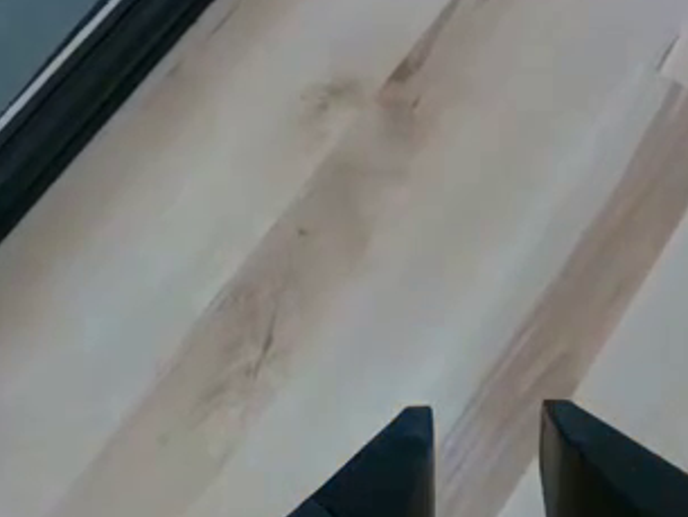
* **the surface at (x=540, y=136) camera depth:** 29 cm
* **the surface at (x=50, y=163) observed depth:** 32 cm
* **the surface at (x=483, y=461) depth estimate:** 24 cm
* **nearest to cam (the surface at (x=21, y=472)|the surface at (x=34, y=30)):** the surface at (x=21, y=472)
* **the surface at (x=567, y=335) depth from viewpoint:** 25 cm
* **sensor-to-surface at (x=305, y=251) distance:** 29 cm
